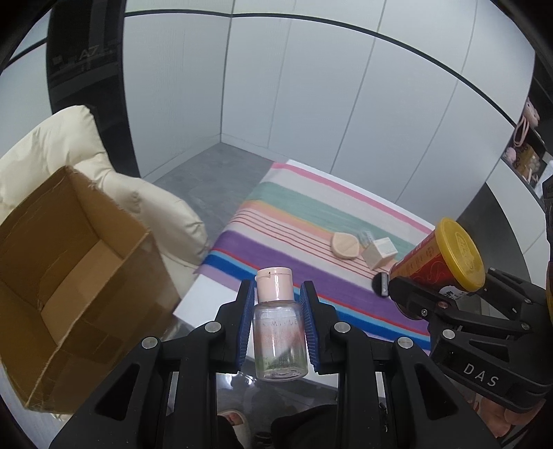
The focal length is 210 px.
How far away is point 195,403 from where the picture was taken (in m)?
0.041

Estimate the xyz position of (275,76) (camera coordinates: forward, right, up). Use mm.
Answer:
(1033, 1, 955)

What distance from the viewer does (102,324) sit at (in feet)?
0.478

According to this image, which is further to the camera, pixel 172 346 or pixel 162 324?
pixel 162 324

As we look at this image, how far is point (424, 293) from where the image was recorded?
0.348ft

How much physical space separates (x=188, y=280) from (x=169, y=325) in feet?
0.338

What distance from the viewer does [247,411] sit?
20.89 inches

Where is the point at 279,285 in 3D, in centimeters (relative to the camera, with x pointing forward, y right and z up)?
(11.1, 0.2, -2.8)

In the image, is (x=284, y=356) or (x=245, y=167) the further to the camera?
(x=245, y=167)

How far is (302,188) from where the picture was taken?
21.85 inches

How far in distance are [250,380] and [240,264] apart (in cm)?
51.1

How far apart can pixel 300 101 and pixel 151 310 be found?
4.173 feet

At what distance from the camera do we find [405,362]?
0.172 feet

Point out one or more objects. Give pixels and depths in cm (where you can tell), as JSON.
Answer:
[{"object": "striped cloth", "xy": [311, 242], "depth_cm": 44.0}, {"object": "cardboard box", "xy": [69, 269]}]

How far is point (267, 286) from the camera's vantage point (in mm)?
113

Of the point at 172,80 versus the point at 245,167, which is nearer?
the point at 172,80

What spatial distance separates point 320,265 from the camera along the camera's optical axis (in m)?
0.406

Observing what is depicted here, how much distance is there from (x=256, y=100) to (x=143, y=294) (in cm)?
137.8
